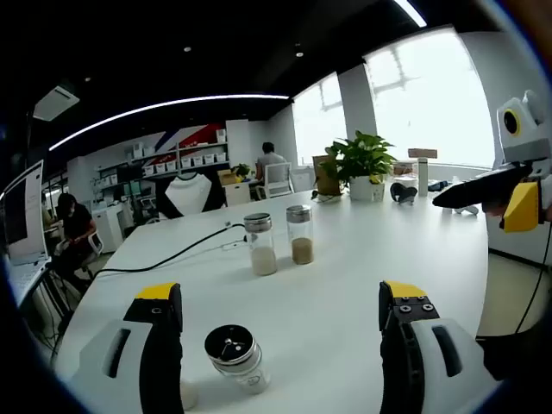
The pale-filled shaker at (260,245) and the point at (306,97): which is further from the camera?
point at (306,97)

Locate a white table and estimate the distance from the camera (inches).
(345,285), 12 inches

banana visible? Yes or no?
no

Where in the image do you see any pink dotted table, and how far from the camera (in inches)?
no pink dotted table in view

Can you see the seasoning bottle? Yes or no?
yes

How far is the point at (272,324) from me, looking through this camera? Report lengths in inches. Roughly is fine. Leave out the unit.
9

